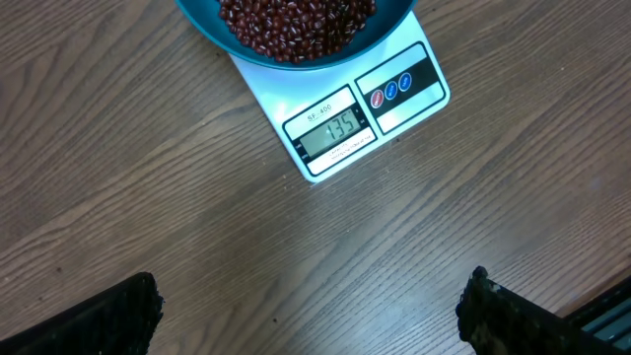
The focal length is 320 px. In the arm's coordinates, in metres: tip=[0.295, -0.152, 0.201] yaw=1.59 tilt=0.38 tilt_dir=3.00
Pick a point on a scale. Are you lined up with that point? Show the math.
Scale: at (266, 88)
Where the gripper would land: (301, 196)
Gap right in the image ≈ -0.030 m
Gap up in the image ≈ 0.096 m
Image right, in the arm's axes = (cos(yaw), sin(yaw)) = (cos(1.59), sin(1.59)) = (-0.019, 1.000)
Image up, in the arm's axes = (-sin(yaw), cos(yaw)) = (-1.000, -0.019)
Move = gap right * image right + gap up * image up = -0.030 * (-0.019, 1.000) + 0.096 * (-1.000, -0.019) = (-0.095, -0.032) m
Goal = tip + move = (0.295, -0.152) + (-0.095, -0.032) = (0.200, -0.184) m
Length of the move = sqrt((-0.095)^2 + (-0.032)^2) = 0.100 m
Lined up (within 0.02 m)? 0.100 >= 0.02, so no
